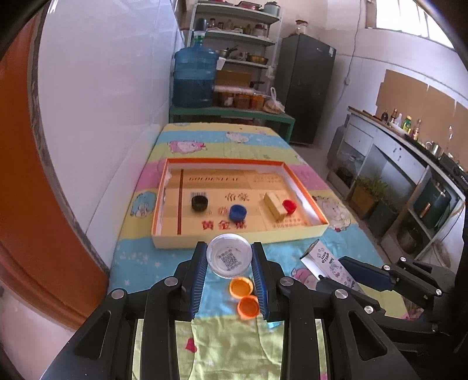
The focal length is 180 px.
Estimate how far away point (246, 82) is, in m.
1.039
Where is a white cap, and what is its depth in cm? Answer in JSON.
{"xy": [228, 252], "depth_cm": 11.8}
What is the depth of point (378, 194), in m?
1.074
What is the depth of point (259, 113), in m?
1.037
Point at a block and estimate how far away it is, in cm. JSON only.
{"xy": [270, 198], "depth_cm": 35.0}
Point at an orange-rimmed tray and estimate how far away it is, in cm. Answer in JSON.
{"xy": [228, 182], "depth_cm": 40.2}
